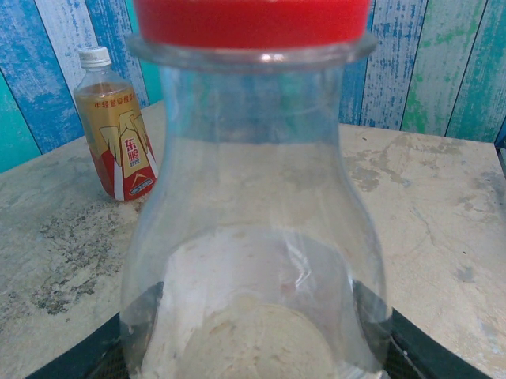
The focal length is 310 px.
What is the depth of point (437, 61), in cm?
53.0
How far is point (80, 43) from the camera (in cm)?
58.2
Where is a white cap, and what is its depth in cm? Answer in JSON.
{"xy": [95, 55], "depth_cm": 32.9}
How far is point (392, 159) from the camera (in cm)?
47.5
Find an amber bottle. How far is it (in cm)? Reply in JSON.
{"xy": [118, 134], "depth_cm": 36.1}
